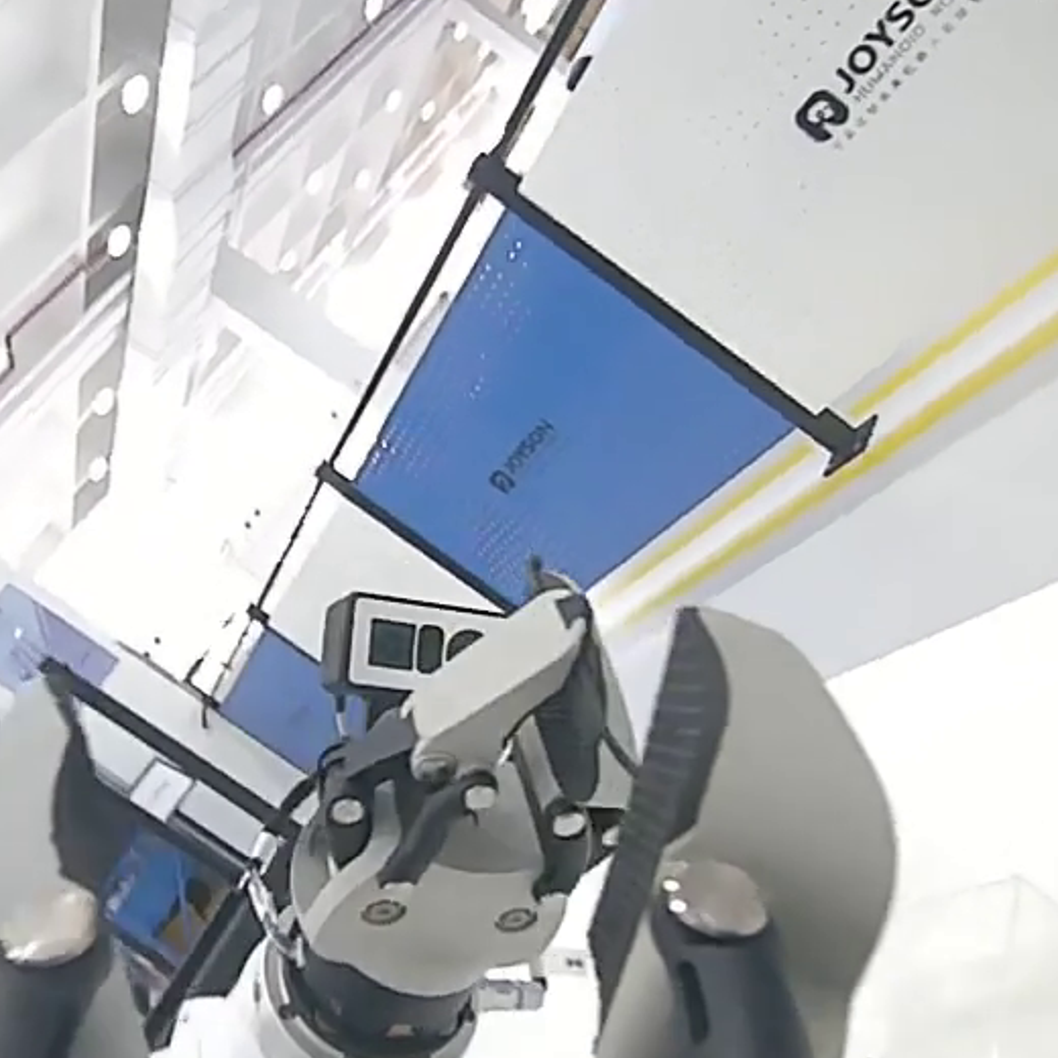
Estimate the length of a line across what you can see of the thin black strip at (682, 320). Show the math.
Physical size ≈ 101.1 cm
Opposite edges: (477, 160), (853, 453)
Size in the image = √((853 - 477)² + (453 - 160)²) = 477 px
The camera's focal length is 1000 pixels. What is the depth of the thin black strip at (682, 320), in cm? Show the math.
Depth = focal length × physical size / size in the image = 1000 × 101.1 / 477 = 211.9 cm
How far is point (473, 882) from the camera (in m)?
0.245
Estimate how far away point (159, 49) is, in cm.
439.7
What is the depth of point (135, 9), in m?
4.142
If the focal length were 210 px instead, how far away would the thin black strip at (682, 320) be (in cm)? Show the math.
Depth = focal length × physical size / size in the image = 210 × 101.1 / 477 = 44.5 cm
